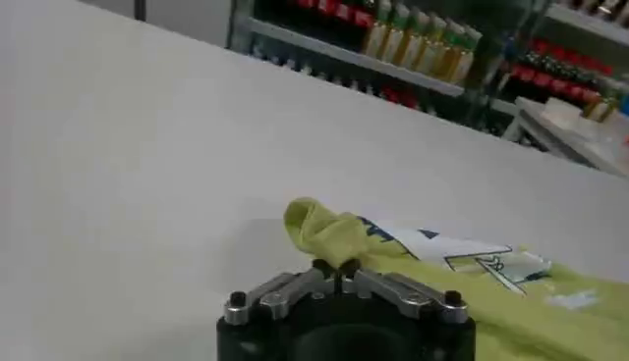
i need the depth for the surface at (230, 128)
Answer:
36.4 centimeters
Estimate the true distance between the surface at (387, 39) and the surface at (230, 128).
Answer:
102.3 centimeters
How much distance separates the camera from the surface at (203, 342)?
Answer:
17.3 centimeters
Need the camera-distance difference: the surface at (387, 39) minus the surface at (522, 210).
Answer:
79.4 centimeters
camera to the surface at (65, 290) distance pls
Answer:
17.4 centimeters
